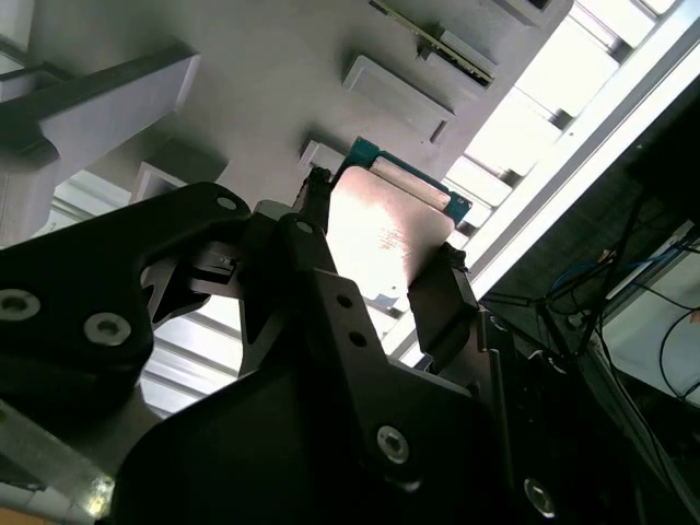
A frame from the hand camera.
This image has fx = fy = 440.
Prompt: How far is pixel (x=277, y=457) away from the cpu at (x=387, y=235)?
Response: 0.095 m

Prompt: Estimate the true distance between pixel (x=680, y=212) and pixel (x=100, y=321).
Response: 1.438 m

Prompt: Camera-to-pixel (x=353, y=203) range?
Response: 0.141 m

Prompt: Tell me the distance from the viewpoint to the cpu at (x=387, y=235).
Response: 0.145 m

